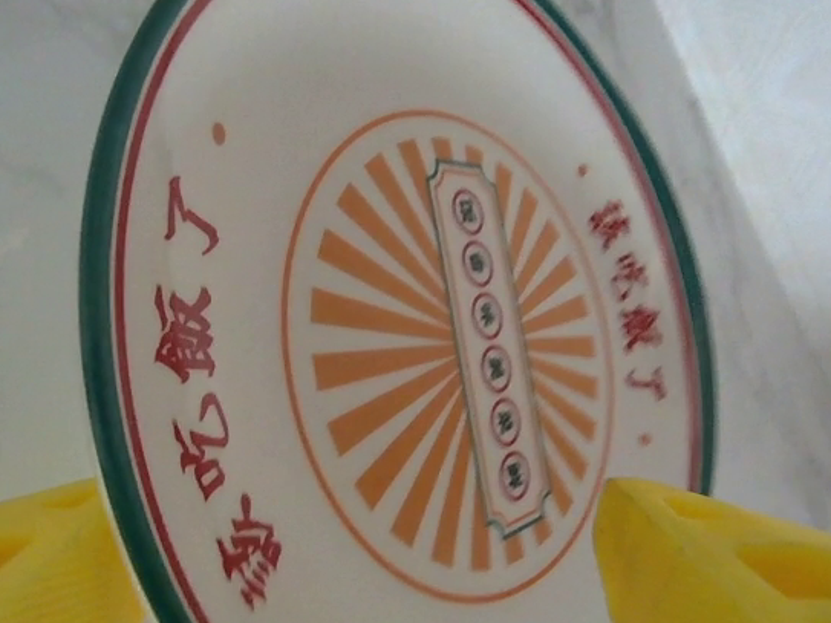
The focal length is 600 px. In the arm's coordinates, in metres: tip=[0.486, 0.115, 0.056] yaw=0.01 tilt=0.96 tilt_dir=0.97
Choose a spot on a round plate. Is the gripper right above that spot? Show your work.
Round plate: at (392, 302)
Spot straight below the gripper: (300, 496)
Gap right in the picture ~ 0.026 m
Gap up in the picture ~ 0.043 m
Picture right, in the arm's axes = (cos(yaw), sin(yaw)) = (cos(0.01), sin(0.01)) = (1.000, 0.010)
Picture up, in the arm's axes = (-sin(yaw), cos(yaw)) = (-0.010, 1.000)
Move = gap right * picture right + gap up * picture up = 0.026 * (1.000, 0.010) + 0.043 * (-0.010, 1.000) = (0.026, 0.043) m
New position = tip + move = (0.486, 0.115) + (0.026, 0.043) = (0.512, 0.158) m
Distance to move = sqrt(0.026**2 + 0.043**2) = 0.050 m
Lined up (within 0.02 m)? 0.050 >= 0.02, so no
